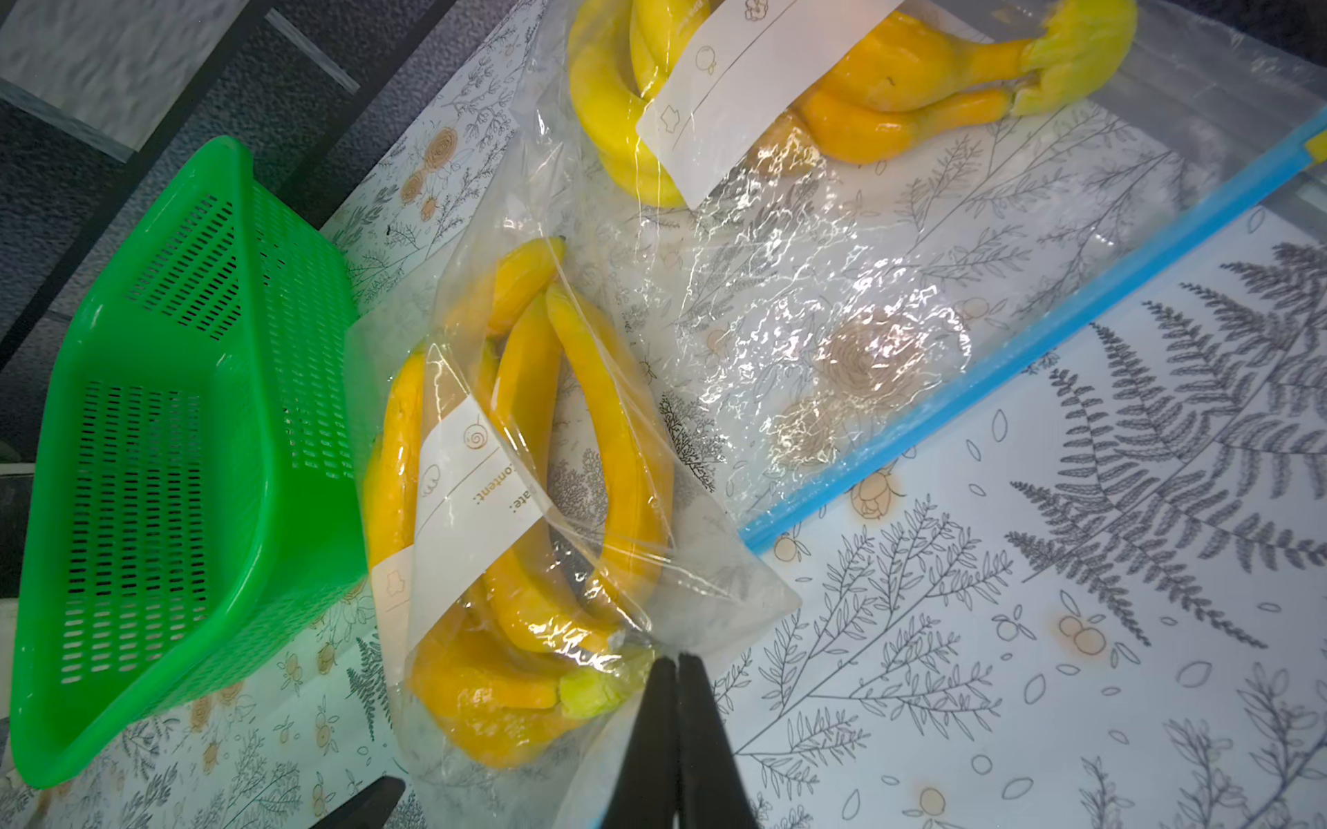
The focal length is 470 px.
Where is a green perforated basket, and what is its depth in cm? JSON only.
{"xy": [195, 539], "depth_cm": 39.4}
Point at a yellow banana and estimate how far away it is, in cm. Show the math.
Location: (633, 444)
Edge pixels: (600, 310), (639, 603)
Size in the image = sqrt((639 - 600)^2 + (603 - 310)^2) = 296 px
True size ≈ 14.4 cm
Distance = focal length * true size / size in the image = 470 * 14.4 / 296 = 22.9 cm
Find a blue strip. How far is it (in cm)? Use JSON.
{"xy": [914, 424], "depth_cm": 20.2}
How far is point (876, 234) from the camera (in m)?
0.229
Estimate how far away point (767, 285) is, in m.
0.246
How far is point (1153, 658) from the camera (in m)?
0.157
